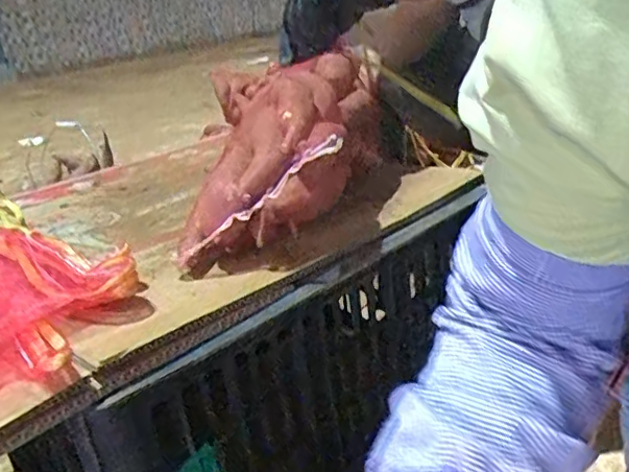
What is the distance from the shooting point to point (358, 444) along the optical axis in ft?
1.81

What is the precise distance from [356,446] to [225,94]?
50.37 inches

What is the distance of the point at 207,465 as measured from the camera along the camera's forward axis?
424 mm

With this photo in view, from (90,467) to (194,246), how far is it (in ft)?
0.56

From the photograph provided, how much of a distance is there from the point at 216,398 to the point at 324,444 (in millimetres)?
145

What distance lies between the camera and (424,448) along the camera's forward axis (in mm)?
294

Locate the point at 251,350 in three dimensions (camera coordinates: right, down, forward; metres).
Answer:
(-0.046, 0.083, 0.437)

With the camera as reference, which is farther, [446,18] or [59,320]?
[446,18]

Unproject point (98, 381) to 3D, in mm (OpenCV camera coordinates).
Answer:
(-125, 84, 348)

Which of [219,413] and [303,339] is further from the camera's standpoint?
[303,339]

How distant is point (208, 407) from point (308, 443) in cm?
12.7

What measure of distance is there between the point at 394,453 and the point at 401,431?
0.47 inches

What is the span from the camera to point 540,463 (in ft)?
0.92

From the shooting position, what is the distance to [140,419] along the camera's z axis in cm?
37.7

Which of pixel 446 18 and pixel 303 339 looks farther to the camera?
pixel 446 18

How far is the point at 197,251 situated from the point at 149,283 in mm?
47

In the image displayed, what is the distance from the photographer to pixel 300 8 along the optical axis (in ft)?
2.16

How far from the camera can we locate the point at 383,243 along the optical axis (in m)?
0.52

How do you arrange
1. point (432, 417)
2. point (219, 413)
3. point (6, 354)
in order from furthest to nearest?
1. point (219, 413)
2. point (6, 354)
3. point (432, 417)

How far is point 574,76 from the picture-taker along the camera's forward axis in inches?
7.94

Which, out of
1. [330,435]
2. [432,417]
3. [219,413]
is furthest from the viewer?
[330,435]

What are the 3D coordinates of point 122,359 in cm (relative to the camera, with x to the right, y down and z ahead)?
(-11.4, 7.4, 35.7)

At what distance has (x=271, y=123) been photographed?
50.3cm
